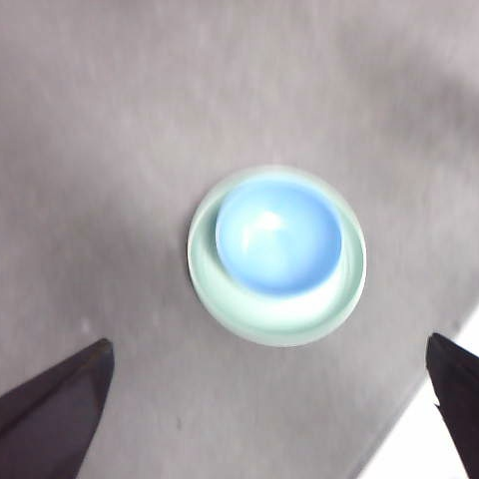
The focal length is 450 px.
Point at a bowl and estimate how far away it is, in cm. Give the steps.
Position in the image: (276, 235)
Edge pixels: (216, 237), (340, 237)
Size in pixels = 340 - 216 = 124 px
Physical size ≈ 13.8 cm
Depth = focal length · physical size / size in pixels = 450 · 13.8 / 124 = 50.1 cm
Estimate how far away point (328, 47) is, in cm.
67.1
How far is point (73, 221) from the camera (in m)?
0.51
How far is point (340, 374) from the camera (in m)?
0.48
